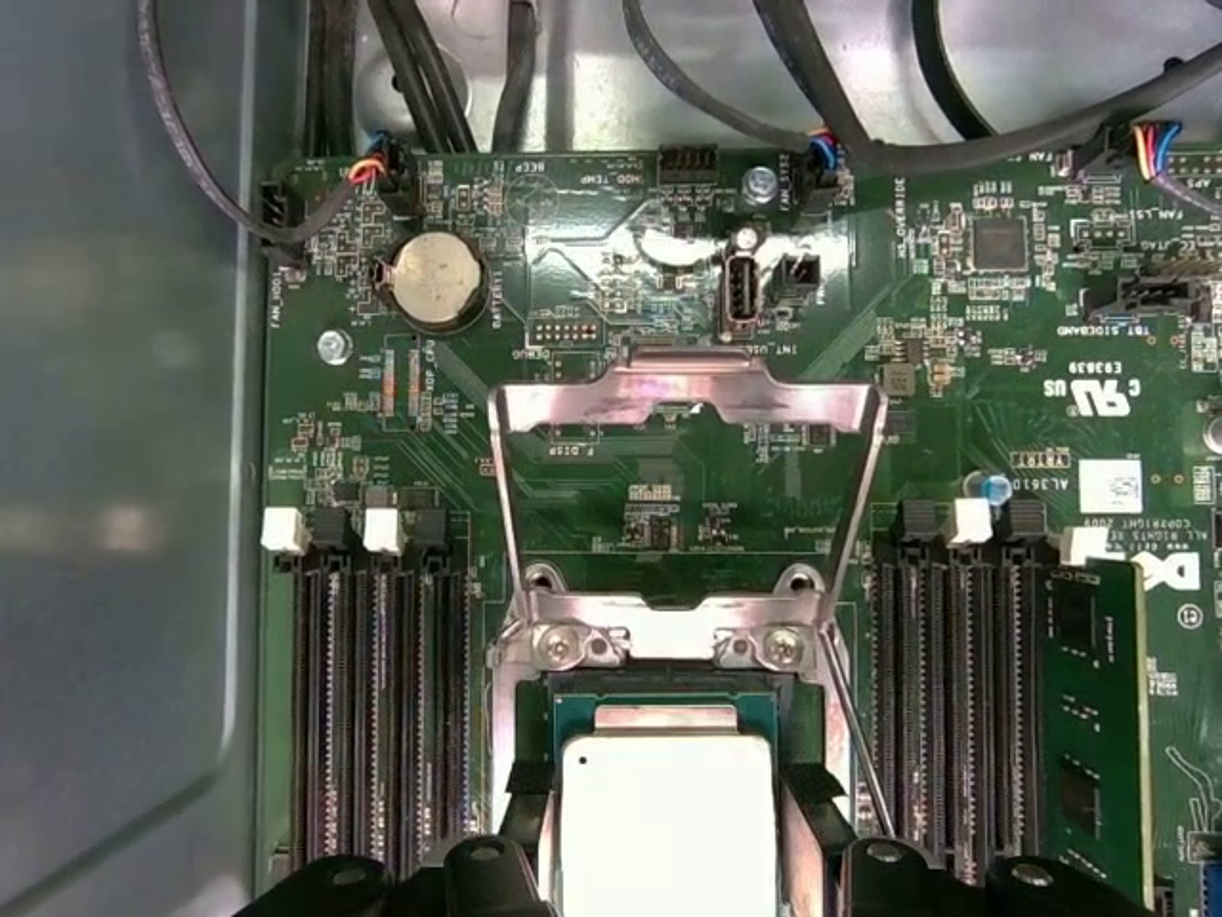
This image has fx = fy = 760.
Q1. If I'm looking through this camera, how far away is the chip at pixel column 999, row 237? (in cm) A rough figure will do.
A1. It's about 16 cm away.

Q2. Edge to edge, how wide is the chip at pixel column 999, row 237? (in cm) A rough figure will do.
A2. The chip at pixel column 999, row 237: about 1 cm.

